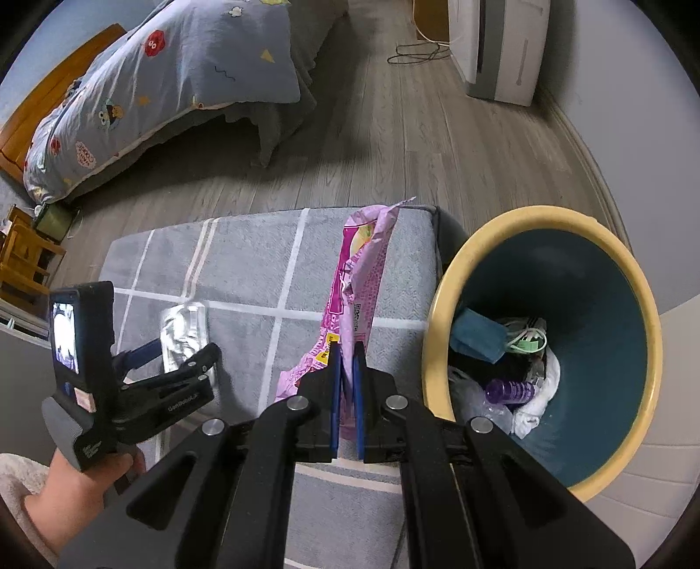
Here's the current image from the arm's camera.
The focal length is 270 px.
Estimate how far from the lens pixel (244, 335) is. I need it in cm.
It's roughly 23.2 cm from the lens.
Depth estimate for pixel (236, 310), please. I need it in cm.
24.3 cm.
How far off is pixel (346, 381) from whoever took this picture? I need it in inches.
About 4.1 in from the camera.
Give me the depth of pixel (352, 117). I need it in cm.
65.8 cm, roughly.
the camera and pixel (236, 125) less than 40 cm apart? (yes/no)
no
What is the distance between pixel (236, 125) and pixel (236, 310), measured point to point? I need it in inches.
Straight line: 32.8 in.
